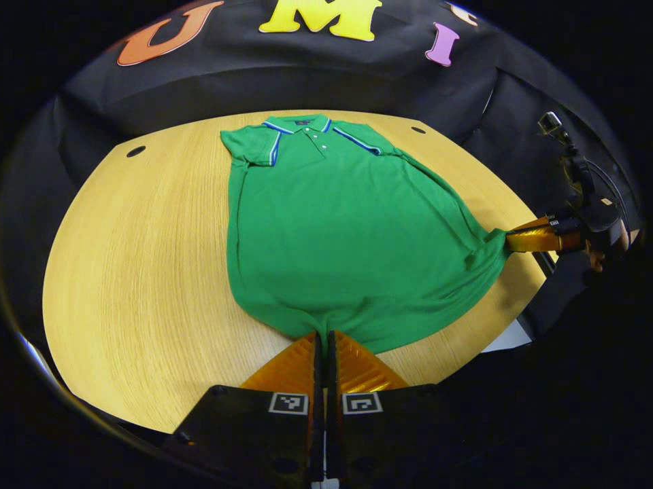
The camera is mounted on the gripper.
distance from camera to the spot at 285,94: 47.6 centimetres
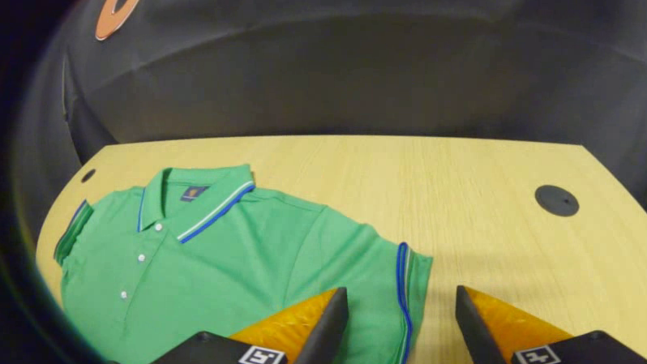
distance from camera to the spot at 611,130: 19.7 centimetres
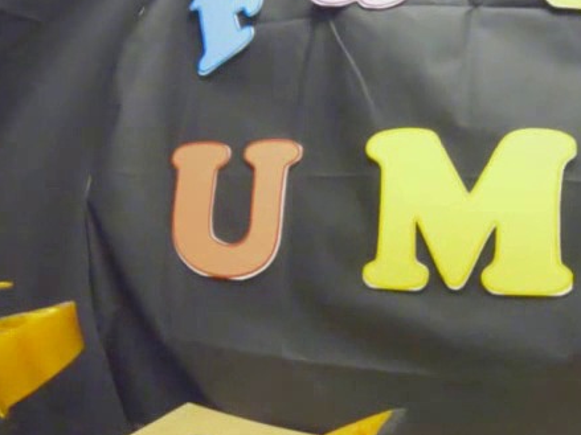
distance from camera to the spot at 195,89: 89.7 centimetres
